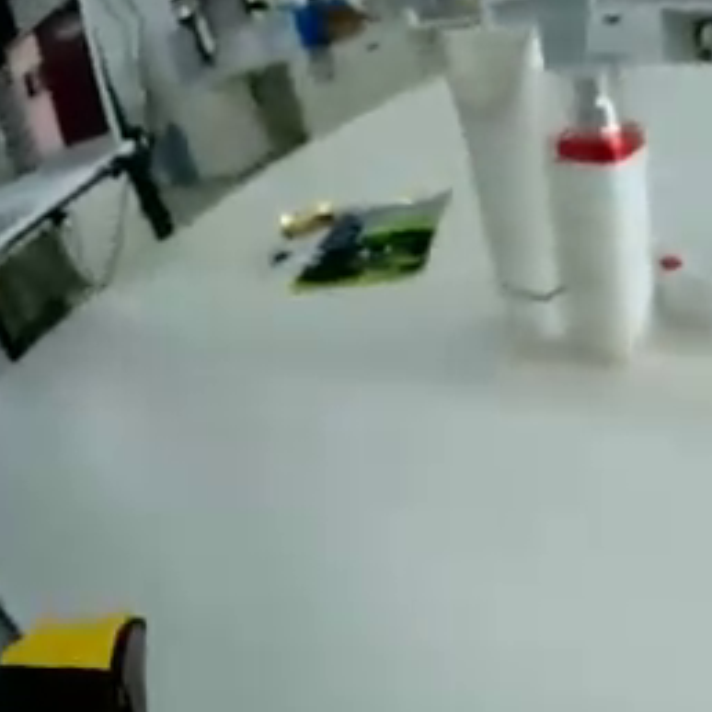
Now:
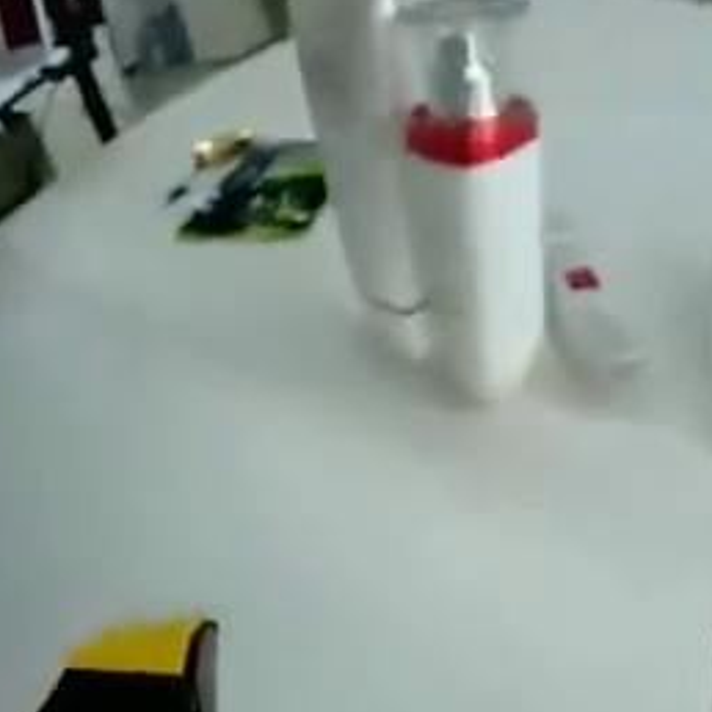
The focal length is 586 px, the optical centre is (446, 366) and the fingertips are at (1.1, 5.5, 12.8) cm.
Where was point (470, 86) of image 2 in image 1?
[600, 112]
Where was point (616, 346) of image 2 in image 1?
out of view
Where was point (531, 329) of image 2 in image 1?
[645, 298]
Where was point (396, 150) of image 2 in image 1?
[544, 166]
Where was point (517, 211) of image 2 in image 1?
[635, 204]
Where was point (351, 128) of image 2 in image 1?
[506, 154]
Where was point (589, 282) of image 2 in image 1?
[675, 264]
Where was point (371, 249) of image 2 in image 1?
[521, 250]
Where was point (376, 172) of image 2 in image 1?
[527, 186]
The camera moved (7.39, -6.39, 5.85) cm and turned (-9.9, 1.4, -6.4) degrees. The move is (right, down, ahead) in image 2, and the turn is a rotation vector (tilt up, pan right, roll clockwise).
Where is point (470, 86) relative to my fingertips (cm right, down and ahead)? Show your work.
Same point in image 1: (600, 112)
Lens distortion: too large to triangulate
Depth ~ 16.5 cm
Right of the camera ~ 0.7 cm
Down from the camera ~ -8.6 cm
Offset = (right, down, depth) - fingertips = (0.7, -8.6, 16.5) - (1.1, 5.5, 12.8) = (-0.4, -14.1, 3.7) cm
Is that point where the fingertips would close? no
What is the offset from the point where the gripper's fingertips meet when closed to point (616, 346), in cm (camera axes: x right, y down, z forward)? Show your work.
Same point in image 1: out of view, so can't triangulate
Depth ~ 24.2 cm
Right of the camera ~ 7.3 cm
Down from the camera ~ -0.8 cm
Offset = (right, down, depth) - fingertips = (7.3, -0.8, 24.2) - (1.1, 5.5, 12.8) = (6.2, -6.3, 11.4) cm
Is that point where the fingertips would close? no
